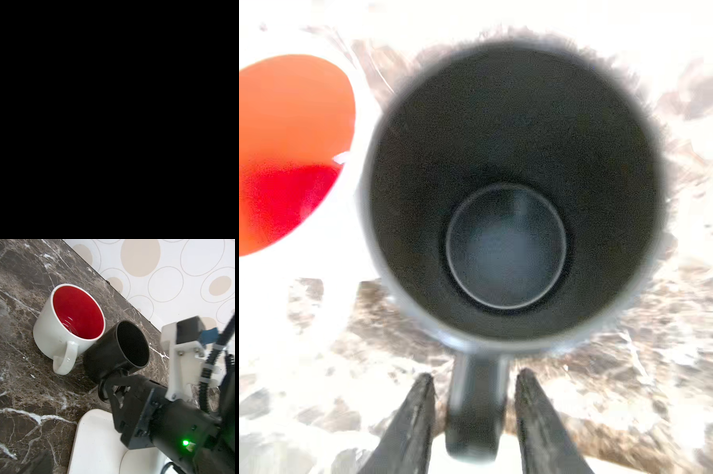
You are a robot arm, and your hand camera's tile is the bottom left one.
- how should the end effector move to reach the black mug at x=115, y=351, relative to itself
Roughly is fine.
- 0 inches to the left; 0 inches up; 6 inches forward
